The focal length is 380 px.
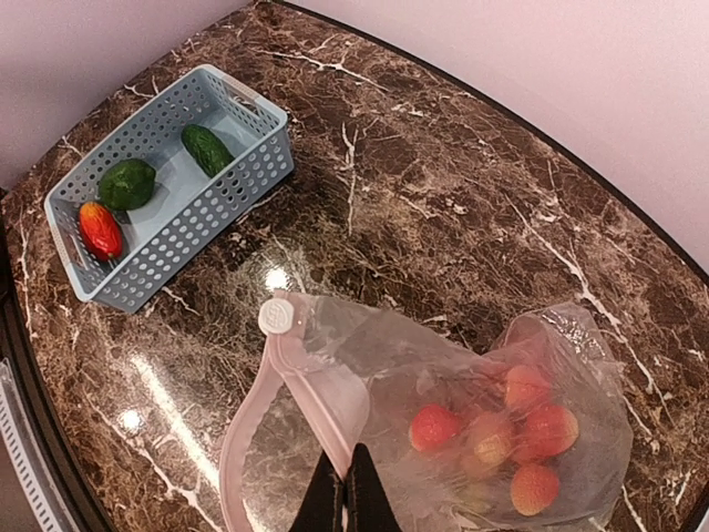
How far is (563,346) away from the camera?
1.062 feet

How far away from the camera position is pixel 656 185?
0.354m

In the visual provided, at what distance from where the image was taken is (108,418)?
1.153 ft

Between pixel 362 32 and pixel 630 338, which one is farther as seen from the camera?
pixel 362 32

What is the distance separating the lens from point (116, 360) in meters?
0.379

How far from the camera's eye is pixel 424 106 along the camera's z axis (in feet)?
1.561

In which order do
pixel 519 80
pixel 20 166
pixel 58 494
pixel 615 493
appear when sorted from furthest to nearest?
pixel 20 166, pixel 519 80, pixel 58 494, pixel 615 493

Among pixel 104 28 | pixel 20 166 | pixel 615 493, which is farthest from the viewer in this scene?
pixel 20 166

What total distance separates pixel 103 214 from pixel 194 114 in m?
0.195

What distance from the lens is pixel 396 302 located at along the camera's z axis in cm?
37.3

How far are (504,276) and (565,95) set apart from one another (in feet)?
0.823

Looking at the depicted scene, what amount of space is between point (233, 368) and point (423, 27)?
532mm

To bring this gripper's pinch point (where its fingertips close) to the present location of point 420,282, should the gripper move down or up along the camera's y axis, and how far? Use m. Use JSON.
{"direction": "up", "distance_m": 0.036}

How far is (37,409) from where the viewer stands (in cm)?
36.1

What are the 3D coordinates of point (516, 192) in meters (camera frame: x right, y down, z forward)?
(0.202, -0.087, 0.408)

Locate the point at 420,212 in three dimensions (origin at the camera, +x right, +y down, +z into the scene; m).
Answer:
(0.084, -0.060, 0.411)

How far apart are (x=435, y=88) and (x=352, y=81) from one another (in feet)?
0.398

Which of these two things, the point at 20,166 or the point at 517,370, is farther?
the point at 20,166

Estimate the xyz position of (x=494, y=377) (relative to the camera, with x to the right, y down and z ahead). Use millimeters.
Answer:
(132, 97, 306)

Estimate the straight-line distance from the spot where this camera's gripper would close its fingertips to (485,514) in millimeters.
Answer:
230

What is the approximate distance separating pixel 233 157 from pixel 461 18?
359 mm

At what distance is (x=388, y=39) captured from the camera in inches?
22.00

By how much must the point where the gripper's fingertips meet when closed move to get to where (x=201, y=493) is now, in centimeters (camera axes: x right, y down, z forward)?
(-14.2, 17.3, 21.9)

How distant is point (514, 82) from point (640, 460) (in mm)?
484

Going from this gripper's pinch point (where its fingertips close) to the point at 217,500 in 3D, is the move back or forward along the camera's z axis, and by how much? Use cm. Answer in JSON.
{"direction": "forward", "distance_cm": 21.6}

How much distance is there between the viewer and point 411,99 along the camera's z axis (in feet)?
1.590
